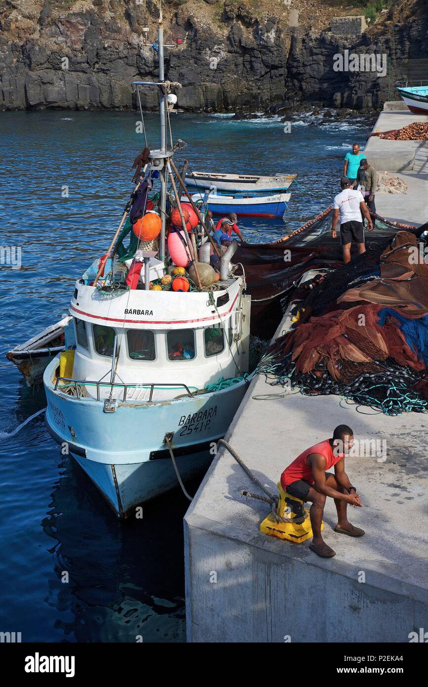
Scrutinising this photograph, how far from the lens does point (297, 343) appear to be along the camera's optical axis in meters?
11.8

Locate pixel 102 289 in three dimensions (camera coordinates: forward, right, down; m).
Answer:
(11.70, -1.90, -0.92)

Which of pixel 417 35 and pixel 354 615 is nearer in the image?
pixel 354 615

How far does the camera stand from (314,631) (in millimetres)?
7473

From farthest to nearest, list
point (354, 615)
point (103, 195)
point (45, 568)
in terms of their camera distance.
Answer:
1. point (103, 195)
2. point (45, 568)
3. point (354, 615)

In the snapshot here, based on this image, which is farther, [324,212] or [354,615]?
[324,212]

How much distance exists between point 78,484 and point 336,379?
17.8 ft

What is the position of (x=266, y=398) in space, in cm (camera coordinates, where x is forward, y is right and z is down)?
(1088, 83, 87)

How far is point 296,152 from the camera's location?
47156 mm

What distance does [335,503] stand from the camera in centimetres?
777

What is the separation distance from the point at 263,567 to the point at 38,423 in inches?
355

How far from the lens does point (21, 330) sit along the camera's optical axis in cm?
1992

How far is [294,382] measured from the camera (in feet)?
37.1

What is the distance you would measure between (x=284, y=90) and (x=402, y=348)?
60.9 metres

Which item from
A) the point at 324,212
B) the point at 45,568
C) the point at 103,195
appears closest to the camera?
the point at 45,568

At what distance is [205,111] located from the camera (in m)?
66.1

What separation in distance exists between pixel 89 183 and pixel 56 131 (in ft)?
66.8

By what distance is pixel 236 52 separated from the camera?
66812 millimetres

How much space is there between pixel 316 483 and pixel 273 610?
5.12 feet

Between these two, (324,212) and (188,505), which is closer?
(188,505)

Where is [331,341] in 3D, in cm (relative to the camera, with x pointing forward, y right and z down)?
(1120, 192, -3)

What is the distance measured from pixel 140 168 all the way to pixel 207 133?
44.5m

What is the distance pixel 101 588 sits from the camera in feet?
34.6
